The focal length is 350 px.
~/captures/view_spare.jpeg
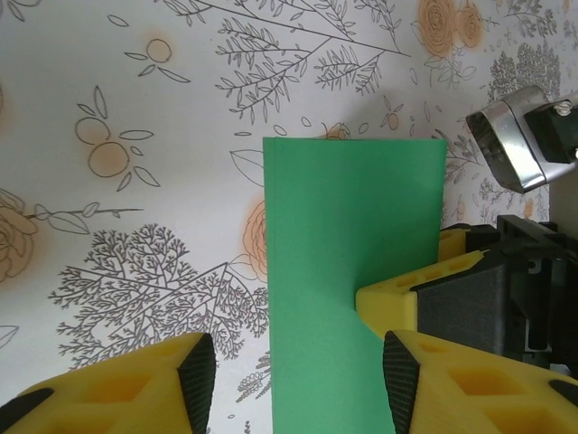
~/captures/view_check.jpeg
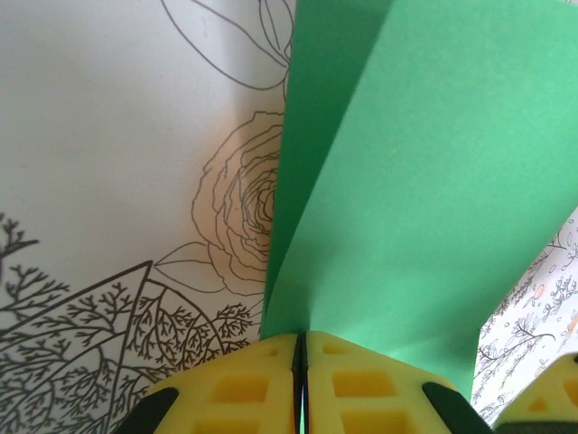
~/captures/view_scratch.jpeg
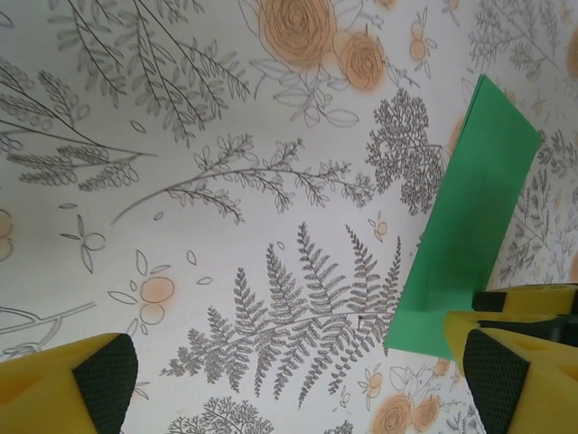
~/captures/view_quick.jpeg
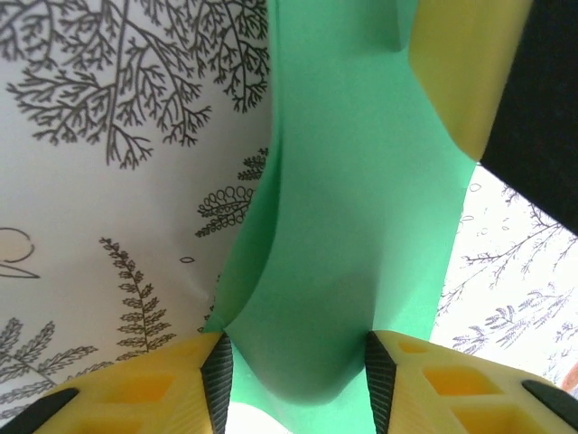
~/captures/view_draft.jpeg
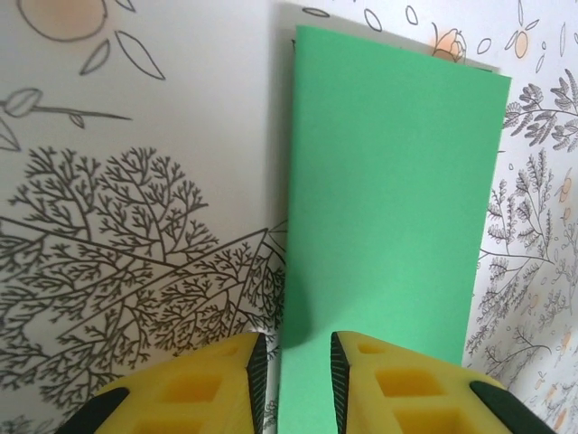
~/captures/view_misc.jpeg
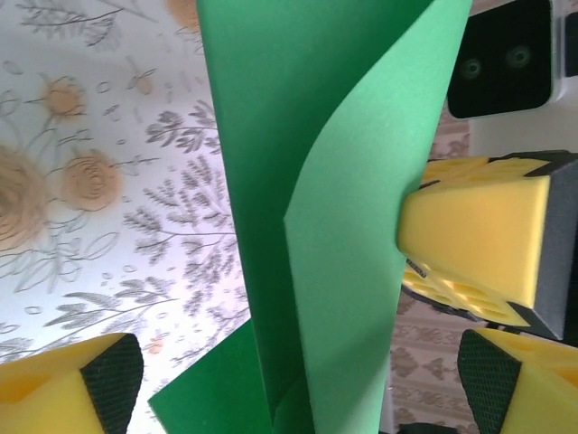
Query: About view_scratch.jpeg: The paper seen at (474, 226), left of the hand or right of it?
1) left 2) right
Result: 2
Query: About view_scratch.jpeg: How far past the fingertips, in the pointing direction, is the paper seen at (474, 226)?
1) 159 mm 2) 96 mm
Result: 1
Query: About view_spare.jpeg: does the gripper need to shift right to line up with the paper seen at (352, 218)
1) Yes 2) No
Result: 1
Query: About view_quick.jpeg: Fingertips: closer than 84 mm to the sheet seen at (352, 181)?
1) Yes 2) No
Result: 1
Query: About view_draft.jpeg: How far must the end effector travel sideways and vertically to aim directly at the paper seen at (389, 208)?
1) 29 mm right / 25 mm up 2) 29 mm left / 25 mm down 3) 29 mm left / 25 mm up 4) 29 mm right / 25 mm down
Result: 1
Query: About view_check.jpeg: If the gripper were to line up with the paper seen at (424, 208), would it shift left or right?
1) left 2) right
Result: 2
